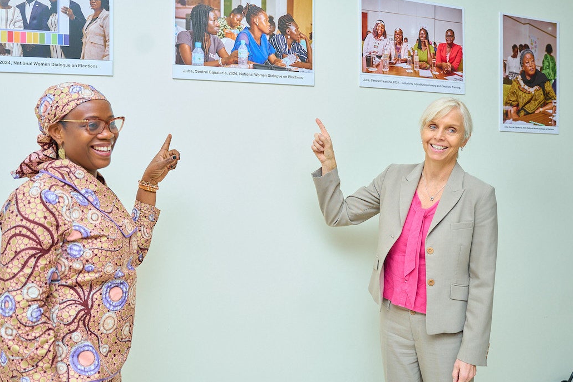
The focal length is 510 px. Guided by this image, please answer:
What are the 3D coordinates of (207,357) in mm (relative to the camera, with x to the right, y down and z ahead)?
(-344, 727, 2190)

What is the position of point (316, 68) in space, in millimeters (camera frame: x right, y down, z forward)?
(137, -565, 2352)

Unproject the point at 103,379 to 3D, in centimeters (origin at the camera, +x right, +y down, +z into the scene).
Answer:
(-49, 51, 133)

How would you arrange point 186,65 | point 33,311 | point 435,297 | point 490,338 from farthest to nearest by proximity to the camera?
1. point 490,338
2. point 186,65
3. point 435,297
4. point 33,311

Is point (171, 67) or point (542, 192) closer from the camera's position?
point (171, 67)

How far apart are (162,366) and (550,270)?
2143 mm

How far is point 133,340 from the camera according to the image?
208 centimetres

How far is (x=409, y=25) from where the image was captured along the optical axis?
254 centimetres

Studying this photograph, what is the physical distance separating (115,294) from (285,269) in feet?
3.43

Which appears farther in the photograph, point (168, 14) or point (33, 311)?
point (168, 14)

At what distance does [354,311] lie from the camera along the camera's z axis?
2.45 metres

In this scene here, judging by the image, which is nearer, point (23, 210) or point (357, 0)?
point (23, 210)

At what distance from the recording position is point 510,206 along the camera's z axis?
9.11 ft

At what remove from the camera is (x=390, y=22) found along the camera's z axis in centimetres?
250

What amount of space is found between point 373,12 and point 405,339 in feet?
4.99

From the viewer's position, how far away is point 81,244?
1.30m

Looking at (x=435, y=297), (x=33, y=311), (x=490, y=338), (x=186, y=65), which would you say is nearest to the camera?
(x=33, y=311)

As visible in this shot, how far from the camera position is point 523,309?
110 inches

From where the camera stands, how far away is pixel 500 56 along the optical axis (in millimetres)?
2737

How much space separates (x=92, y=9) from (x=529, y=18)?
7.39 feet

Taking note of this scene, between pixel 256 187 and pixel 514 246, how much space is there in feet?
4.89

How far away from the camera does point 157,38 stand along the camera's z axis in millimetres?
2089

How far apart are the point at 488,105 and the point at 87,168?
2.12 m
